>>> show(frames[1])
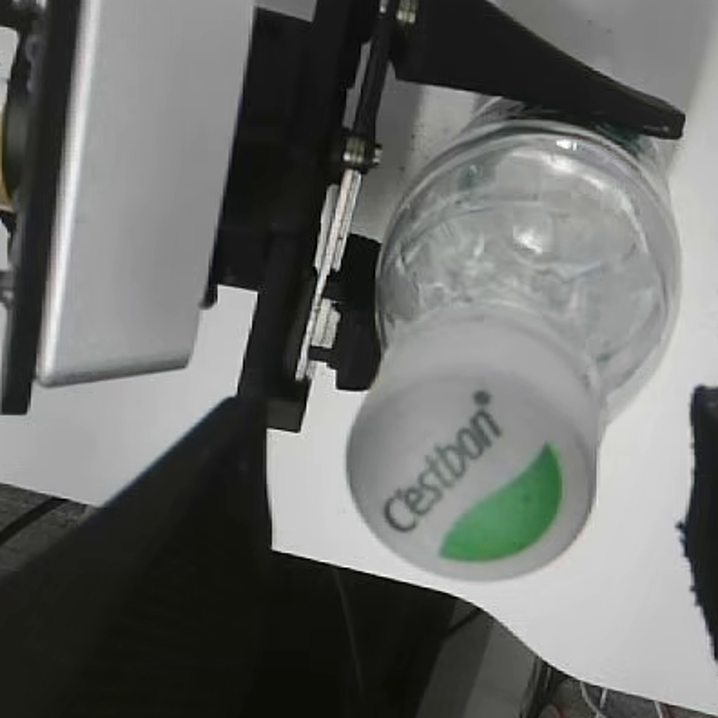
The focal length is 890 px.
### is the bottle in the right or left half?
right

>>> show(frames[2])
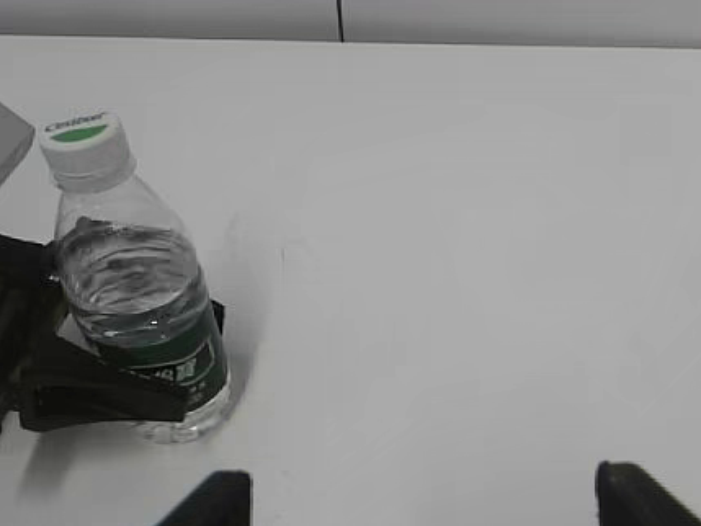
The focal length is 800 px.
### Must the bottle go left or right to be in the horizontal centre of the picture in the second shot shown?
right

